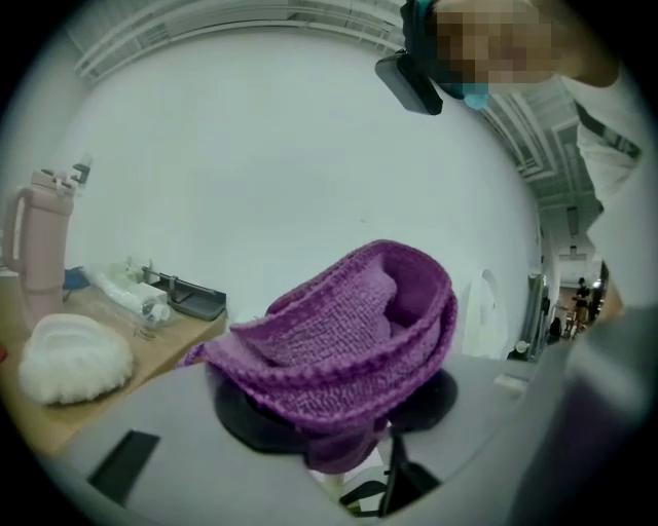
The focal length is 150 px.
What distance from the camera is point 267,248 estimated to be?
48.3 centimetres

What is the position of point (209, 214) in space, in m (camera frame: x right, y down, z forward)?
(-0.418, -0.164, 0.446)

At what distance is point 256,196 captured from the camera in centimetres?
47.7

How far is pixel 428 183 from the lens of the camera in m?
0.60

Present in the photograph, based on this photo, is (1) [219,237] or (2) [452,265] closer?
(1) [219,237]

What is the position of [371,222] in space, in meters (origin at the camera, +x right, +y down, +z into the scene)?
(0.152, -0.143, 0.546)

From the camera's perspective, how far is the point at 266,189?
48.4 cm

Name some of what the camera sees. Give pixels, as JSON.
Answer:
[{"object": "cloth", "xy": [351, 329]}]

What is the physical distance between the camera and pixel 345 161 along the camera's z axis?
0.54m

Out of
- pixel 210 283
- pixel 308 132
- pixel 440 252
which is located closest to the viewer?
pixel 210 283

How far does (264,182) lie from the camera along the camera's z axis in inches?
18.99

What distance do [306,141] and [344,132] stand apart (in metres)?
0.17

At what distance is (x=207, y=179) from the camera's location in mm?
441

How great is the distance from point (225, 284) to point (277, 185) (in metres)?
0.38

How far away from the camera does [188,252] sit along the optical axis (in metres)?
0.43

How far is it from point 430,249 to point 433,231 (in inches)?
3.18

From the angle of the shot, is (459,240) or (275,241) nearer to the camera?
(275,241)

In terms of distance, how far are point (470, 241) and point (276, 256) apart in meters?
0.92
